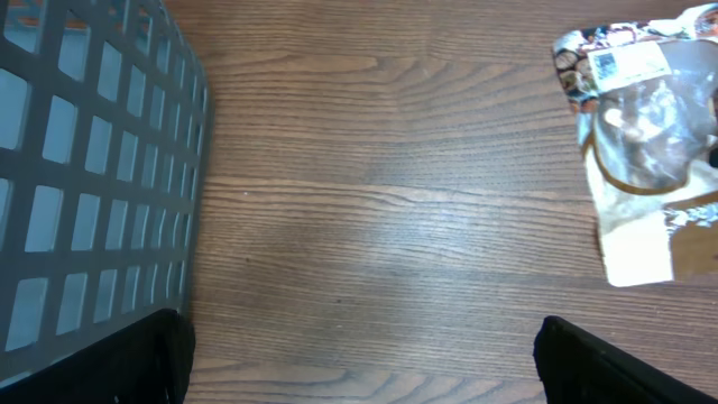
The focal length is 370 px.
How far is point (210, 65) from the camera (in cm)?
35.1
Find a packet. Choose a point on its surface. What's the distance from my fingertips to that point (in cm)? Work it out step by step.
Where the fingertips would meet: at (357, 332), depth ≈ 9.5 cm
Packet: at (636, 67), depth ≈ 34.2 cm
Ahead = object depth - fingertip depth = 34.2 - 9.5 = 24.7 cm
Right of the fingertips ≈ 26.3 cm
Down from the fingertips ≈ -16.3 cm
Straight-line distance = √(ahead² + right² + down²) = √(24.7² + 26.3² + (-16.3)²) = 39.6 cm
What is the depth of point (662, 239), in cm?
32.3
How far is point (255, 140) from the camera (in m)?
0.342
